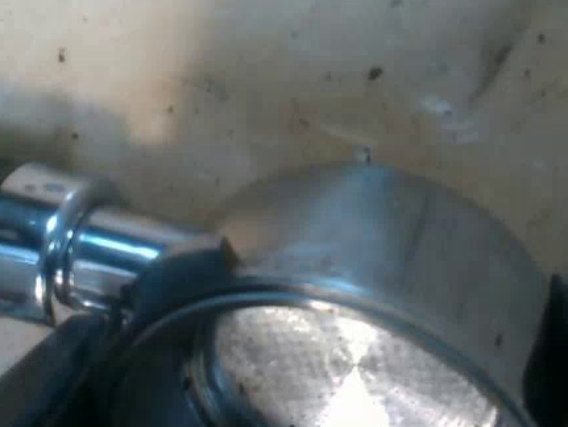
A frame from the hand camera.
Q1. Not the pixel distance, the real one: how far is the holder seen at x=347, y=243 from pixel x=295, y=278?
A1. Roughly 1.0 cm

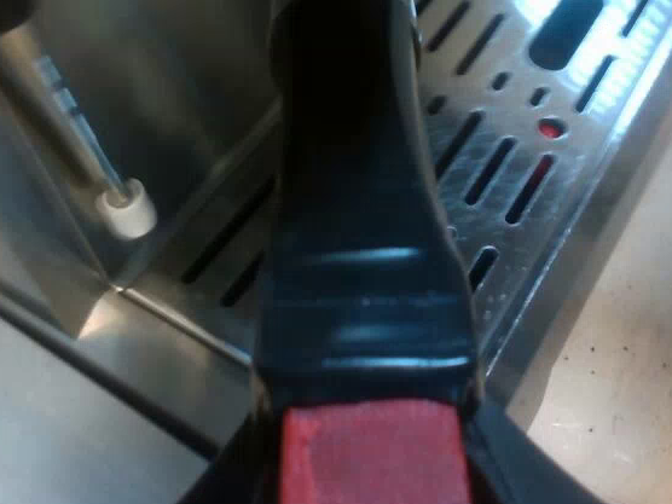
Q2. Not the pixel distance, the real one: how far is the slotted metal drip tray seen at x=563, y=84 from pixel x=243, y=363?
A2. Roughly 16.7 cm

